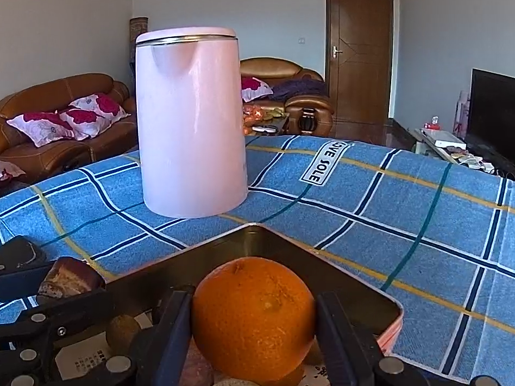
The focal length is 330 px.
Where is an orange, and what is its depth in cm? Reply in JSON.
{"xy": [252, 319], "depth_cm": 10.5}
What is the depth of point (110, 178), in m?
0.435
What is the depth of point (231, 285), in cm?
11.3
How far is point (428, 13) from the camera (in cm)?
249.4
